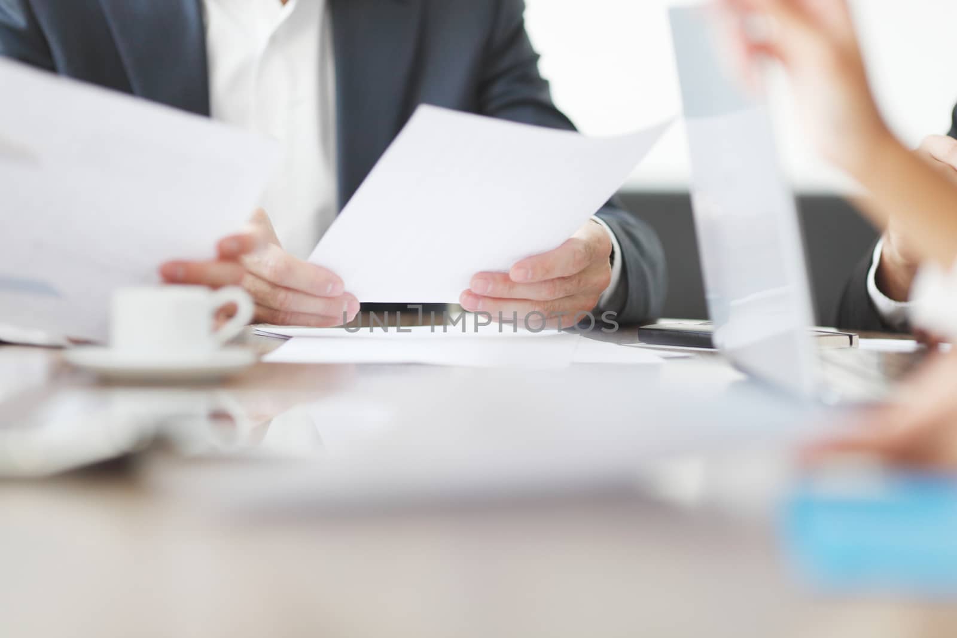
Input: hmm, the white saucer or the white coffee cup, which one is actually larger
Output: the white saucer
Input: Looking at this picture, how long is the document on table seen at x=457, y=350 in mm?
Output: approximately 286 millimeters
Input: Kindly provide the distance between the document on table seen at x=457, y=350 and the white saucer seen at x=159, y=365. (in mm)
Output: approximately 228 millimeters
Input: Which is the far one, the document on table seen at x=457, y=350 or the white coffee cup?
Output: the document on table
